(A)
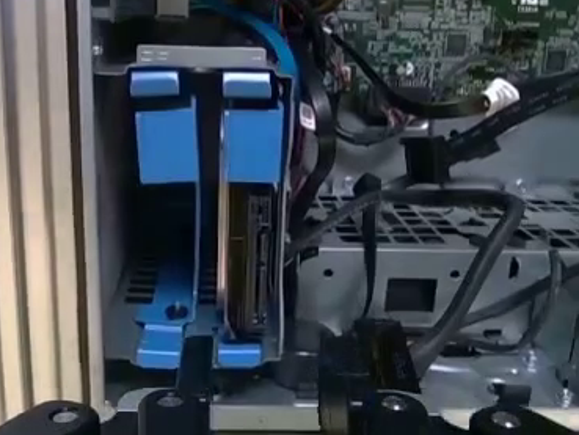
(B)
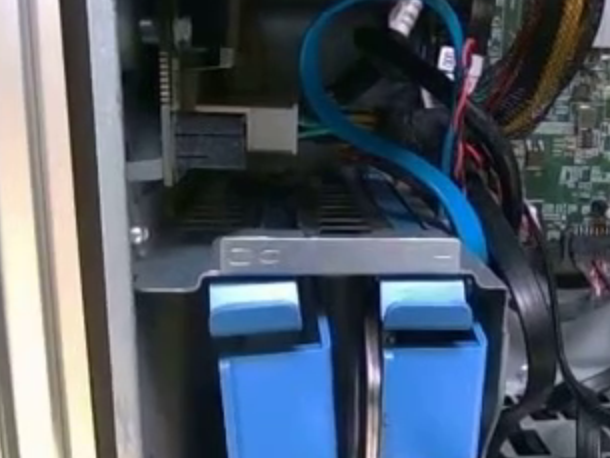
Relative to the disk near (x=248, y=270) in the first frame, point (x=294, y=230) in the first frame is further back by 51mm.
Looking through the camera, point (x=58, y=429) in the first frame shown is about 101mm away.
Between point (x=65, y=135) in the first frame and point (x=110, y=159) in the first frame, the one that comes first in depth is point (x=110, y=159) in the first frame.
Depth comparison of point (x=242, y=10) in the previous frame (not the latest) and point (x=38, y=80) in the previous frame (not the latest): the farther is point (x=38, y=80) in the previous frame (not the latest).
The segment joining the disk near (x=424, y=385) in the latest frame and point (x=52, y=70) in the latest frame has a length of 197mm.
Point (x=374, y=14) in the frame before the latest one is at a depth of 339mm.
